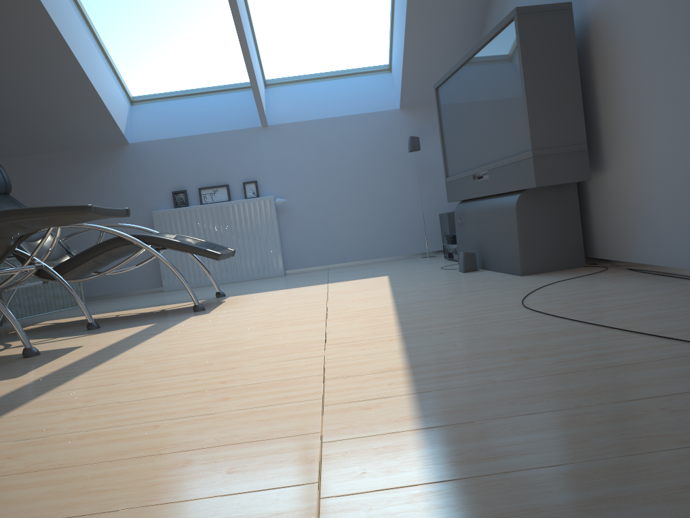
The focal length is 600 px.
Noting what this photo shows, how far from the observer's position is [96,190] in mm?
5992

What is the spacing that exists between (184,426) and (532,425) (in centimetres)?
81

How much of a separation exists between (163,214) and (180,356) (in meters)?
3.79

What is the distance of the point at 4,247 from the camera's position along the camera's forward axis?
3322mm

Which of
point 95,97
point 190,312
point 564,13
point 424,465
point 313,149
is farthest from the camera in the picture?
point 313,149

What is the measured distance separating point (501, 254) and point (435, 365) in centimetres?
219

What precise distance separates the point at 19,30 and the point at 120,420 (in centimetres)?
416

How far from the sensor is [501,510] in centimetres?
85

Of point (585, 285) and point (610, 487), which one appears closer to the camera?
point (610, 487)

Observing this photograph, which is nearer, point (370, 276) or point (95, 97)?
point (370, 276)

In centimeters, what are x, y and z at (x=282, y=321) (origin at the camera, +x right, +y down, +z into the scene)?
(-31, 31, 294)

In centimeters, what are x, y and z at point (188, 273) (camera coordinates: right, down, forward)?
(-154, 15, 594)

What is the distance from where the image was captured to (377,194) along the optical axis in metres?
6.06

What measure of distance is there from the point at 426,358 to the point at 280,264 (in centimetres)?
424

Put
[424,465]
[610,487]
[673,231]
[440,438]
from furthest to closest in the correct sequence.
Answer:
[673,231] > [440,438] > [424,465] > [610,487]

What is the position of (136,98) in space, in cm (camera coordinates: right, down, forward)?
(-215, -166, 622)

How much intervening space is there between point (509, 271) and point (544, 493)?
2.86 m

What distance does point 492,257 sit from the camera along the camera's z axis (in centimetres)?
391

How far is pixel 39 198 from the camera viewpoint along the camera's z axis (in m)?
5.98

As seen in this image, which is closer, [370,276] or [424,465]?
[424,465]

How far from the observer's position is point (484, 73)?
3761 millimetres

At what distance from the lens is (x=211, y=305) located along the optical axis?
161 inches

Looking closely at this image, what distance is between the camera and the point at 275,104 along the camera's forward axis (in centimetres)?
612
